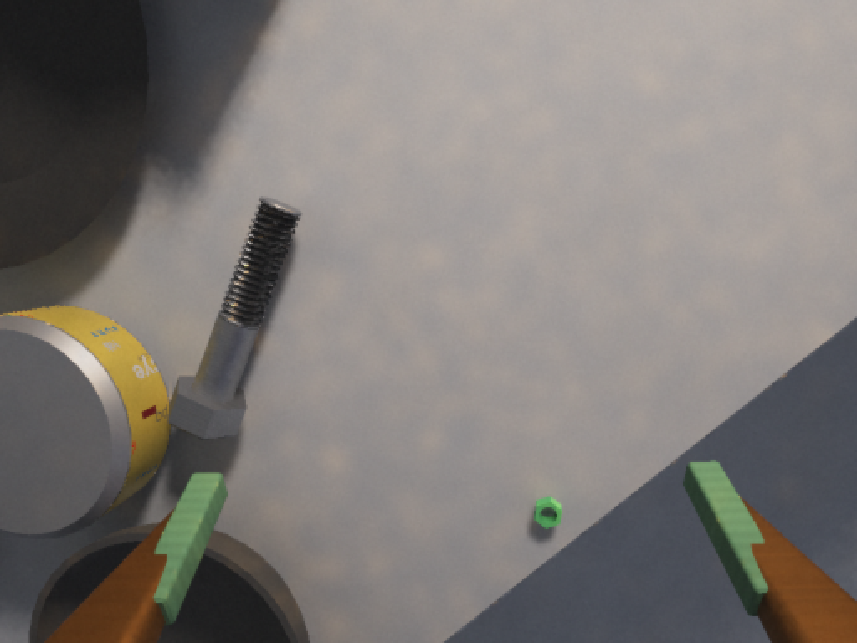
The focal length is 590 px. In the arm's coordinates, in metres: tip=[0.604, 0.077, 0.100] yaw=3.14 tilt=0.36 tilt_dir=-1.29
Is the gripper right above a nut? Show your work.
Nut: pixel (544, 519)
Where the gripper would land: (474, 375)
Gap right in the image ≈ 0.026 m
Gap up in the image ≈ -0.055 m
Image right, in the arm's axes = (cos(yaw), sin(yaw)) = (cos(3.14), sin(3.14)) = (-1.000, 0.002)
Image up, in the arm's axes = (-sin(yaw), cos(yaw)) = (-0.002, -1.000)
Move = gap right * image right + gap up * image up = 0.026 * (-1.000, 0.002) + (-0.055) * (-0.002, -1.000) = (-0.026, 0.055) m
Goal = tip + move = (0.604, 0.077) + (-0.026, 0.055) = (0.578, 0.132) m
Length of the move = sqrt((-0.026)^2 + 0.055^2) = 0.061 m
Lined up (within 0.02 m)? 0.061 >= 0.02, so no
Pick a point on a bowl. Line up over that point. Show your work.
Bowl: pixel (208, 598)
Where the gripper would land: (474, 375)
Gap right in the image ≈ -0.114 m
Gap up in the image ≈ -0.095 m
Image right, in the arm's axes = (cos(yaw), sin(yaw)) = (cos(3.14), sin(3.14)) = (-1.000, 0.002)
Image up, in the arm's axes = (-sin(yaw), cos(yaw)) = (-0.002, -1.000)
Move = gap right * image right + gap up * image up = -0.114 * (-1.000, 0.002) + (-0.095) * (-0.002, -1.000) = (0.114, 0.095) m
Goal = tip + move = (0.604, 0.077) + (0.114, 0.095) = (0.718, 0.172) m
Length of the move = sqrt(0.114^2 + 0.095^2) = 0.148 m
Lined up already (within 0.02 m)? 0.148 >= 0.02, so no
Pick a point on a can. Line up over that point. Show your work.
Can: pixel (74, 419)
Where the gripper would land: (474, 375)
Gap right in the image ≈ -0.138 m
Gap up in the image ≈ -0.006 m
Image right, in the arm's axes = (cos(yaw), sin(yaw)) = (cos(3.14), sin(3.14)) = (-1.000, 0.002)
Image up, in the arm's axes = (-sin(yaw), cos(yaw)) = (-0.002, -1.000)
Move = gap right * image right + gap up * image up = -0.138 * (-1.000, 0.002) + (-0.006) * (-0.002, -1.000) = (0.138, 0.006) m
Goal = tip + move = (0.604, 0.077) + (0.138, 0.006) = (0.742, 0.083) m
Length of the move = sqrt(0.138^2 + 0.006^2) = 0.138 m
Lined up already (within 0.02 m)? 0.138 >= 0.02, so no
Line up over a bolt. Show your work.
Bolt: pixel (235, 329)
Where the gripper would land: (474, 375)
Gap right in the image ≈ -0.083 m
Gap up in the image ≈ 0.022 m
Image right, in the arm's axes = (cos(yaw), sin(yaw)) = (cos(3.14), sin(3.14)) = (-1.000, 0.002)
Image up, in the arm's axes = (-sin(yaw), cos(yaw)) = (-0.002, -1.000)
Move = gap right * image right + gap up * image up = -0.083 * (-1.000, 0.002) + 0.022 * (-0.002, -1.000) = (0.083, -0.022) m
Goal = tip + move = (0.604, 0.077) + (0.083, -0.022) = (0.687, 0.055) m
Length of the move = sqrt(0.083^2 + (-0.022)^2) = 0.086 m
Lined up already (within 0.02 m)? 0.086 >= 0.02, so no
